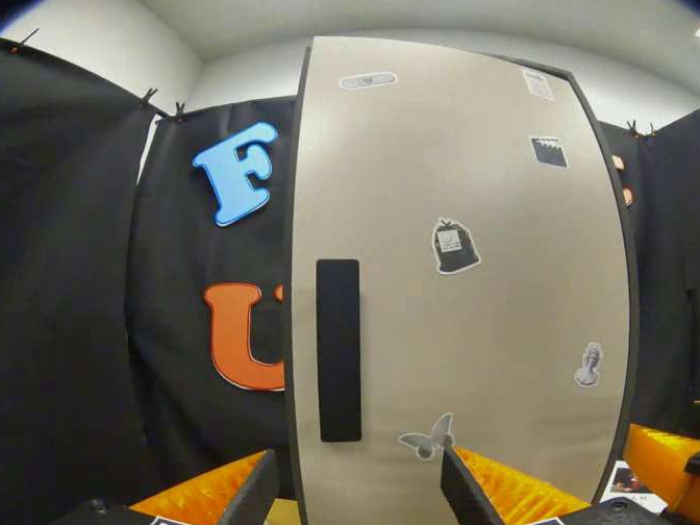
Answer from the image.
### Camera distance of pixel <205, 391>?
The camera sees pixel <205, 391> at a depth of 27.3 inches.

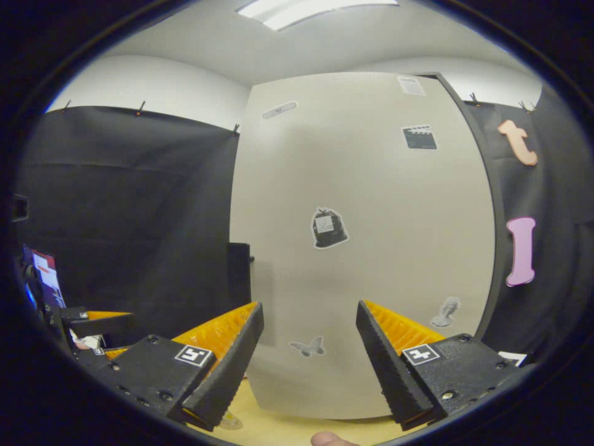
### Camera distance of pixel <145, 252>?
The camera sees pixel <145, 252> at a depth of 15.4 inches.

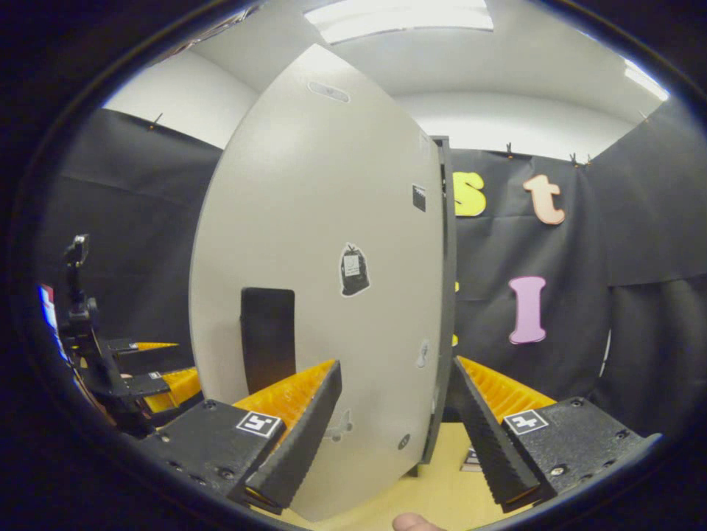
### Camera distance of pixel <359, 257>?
The camera sees pixel <359, 257> at a depth of 8.5 inches.

